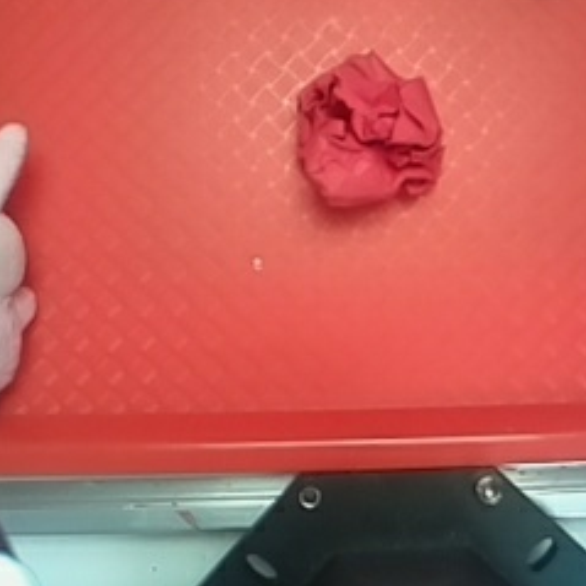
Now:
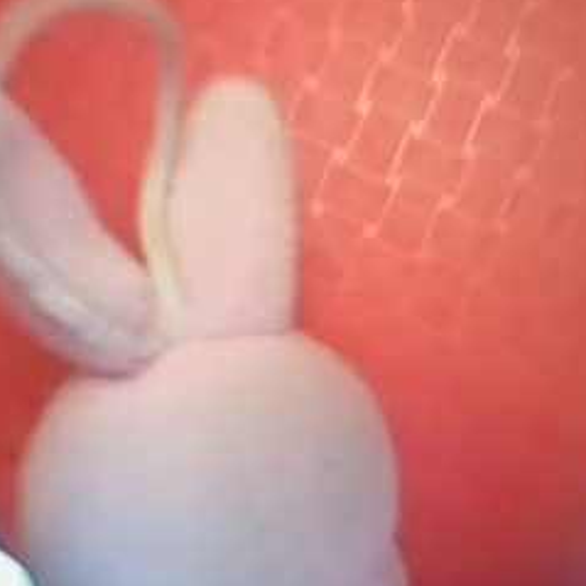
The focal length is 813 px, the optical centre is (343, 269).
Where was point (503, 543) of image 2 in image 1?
[76, 323]
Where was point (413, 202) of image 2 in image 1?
[92, 184]
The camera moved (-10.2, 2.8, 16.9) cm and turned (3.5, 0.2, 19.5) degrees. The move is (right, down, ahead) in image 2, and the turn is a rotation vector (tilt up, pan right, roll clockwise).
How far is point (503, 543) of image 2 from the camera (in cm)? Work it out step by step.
In image 1: (76, 323)
Lens distortion: small
Without the rotation = (76, 323) rotated by (-3.5, -0.2, -19.5) degrees = (113, 460)
Parallax in x = 113 - 503 = -390 px
Pixels from centre = 113 - 343 = -230 px
Depth = (focal length * move right - pixels from centre * move ahead) / parallax = (813 * (-10.2) - (-230) * 16.9) / (-390) = (-8292.6 - (-3887)) / (-390) = -4405.6 / (-390) = 11.3 cm
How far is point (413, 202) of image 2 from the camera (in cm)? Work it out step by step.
In image 1: (92, 184)
Lens distortion: small
Without the rotation = (92, 184) rotated by (-3.5, -0.2, -19.5) degrees = (84, 322)
Parallax in x = 84 - 413 = -329 px
Pixels from centre = 84 - 343 = -259 px
Depth = (focal length * move right - pixels from centre * move ahead) / parallax = (813 * (-10.2) - (-259) * 16.9) / (-329) = (-8292.6 - (-4377.1)) / (-329) = -3915.5 / (-329) = 11.9 cm
